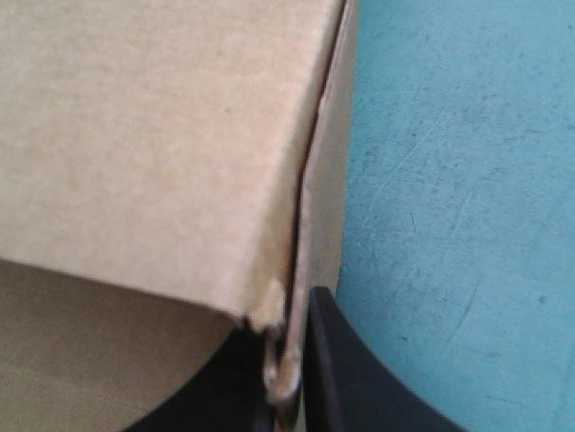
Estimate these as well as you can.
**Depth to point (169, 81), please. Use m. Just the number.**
0.11

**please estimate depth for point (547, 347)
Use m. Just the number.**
0.24

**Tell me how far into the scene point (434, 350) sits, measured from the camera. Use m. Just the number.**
0.25

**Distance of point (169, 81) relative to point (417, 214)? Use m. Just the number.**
0.20

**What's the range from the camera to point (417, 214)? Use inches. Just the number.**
11

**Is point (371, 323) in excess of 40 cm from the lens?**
No

